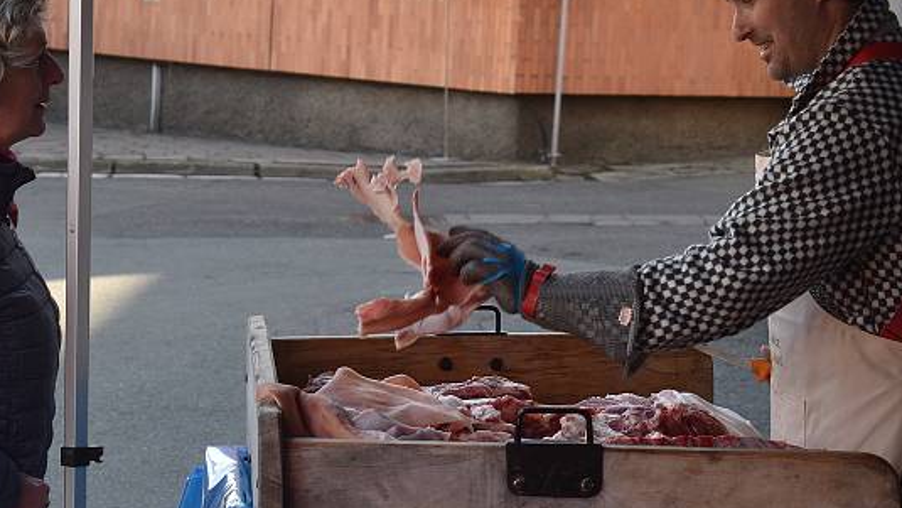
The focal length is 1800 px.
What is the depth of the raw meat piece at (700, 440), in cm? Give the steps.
Edge pixels: (610, 441), (786, 444)
Real size ~ 31.9 cm
Size in the image = sqrt((786 - 610)**2 + (444 - 441)**2) = 176 px
Depth = focal length * real size / size in the image = 1800 * 31.9 / 176 = 326.2 cm
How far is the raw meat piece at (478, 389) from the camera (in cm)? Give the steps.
Edge pixels: (424, 387), (530, 388)
Real size ~ 22.2 cm
Size in the image = sqrt((530 - 424)**2 + (388 - 387)**2) = 106 px
Depth = focal length * real size / size in the image = 1800 * 22.2 / 106 = 377.0 cm
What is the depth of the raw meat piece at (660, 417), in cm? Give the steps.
Edge pixels: (594, 430), (761, 434)
Real size ~ 32.2 cm
Size in the image = sqrt((761 - 594)**2 + (434 - 430)**2) = 167 px
Depth = focal length * real size / size in the image = 1800 * 32.2 / 167 = 347.1 cm
